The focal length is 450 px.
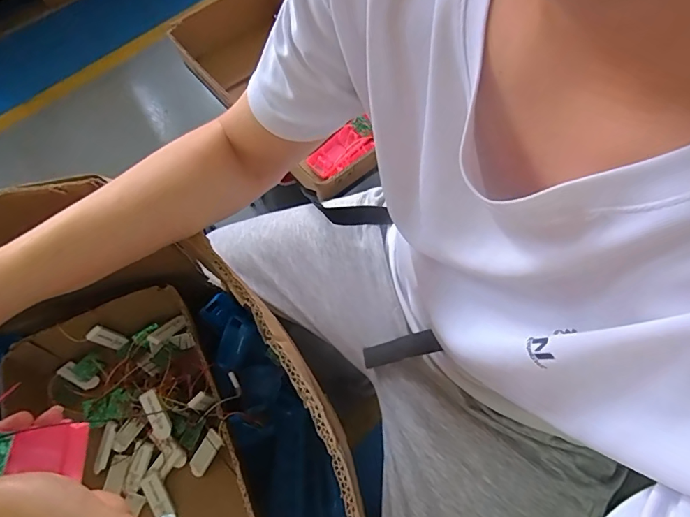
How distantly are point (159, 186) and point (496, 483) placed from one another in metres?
0.40

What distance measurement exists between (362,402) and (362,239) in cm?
56.1

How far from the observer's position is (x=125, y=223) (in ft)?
1.09

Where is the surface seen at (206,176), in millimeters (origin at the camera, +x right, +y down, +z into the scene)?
(-114, -67, 370)

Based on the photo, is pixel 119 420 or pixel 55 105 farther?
pixel 55 105

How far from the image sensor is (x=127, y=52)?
62.66 inches

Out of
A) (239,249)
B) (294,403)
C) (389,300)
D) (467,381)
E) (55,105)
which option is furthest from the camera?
(55,105)

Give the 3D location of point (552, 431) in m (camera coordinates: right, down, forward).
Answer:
(0.192, 0.160, 0.417)

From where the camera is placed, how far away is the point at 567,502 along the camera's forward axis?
0.42 m

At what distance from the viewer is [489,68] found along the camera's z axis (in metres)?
0.19

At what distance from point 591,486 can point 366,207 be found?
37.6 cm

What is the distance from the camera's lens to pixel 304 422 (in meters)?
0.55

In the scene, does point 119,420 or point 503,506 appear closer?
point 503,506

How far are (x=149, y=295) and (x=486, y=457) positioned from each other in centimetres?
44.3

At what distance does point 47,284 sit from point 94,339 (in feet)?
1.01

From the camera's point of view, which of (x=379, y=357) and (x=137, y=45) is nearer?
(x=379, y=357)

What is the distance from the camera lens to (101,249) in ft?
1.06

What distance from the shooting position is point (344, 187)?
26.71 inches

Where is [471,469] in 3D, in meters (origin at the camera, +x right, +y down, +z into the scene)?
(0.124, 0.207, 0.443)

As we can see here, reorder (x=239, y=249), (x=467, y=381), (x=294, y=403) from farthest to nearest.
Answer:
(x=239, y=249)
(x=294, y=403)
(x=467, y=381)

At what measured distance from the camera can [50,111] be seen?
1.54m

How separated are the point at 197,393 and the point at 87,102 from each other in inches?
59.99

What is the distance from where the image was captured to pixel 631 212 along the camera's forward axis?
0.15 m
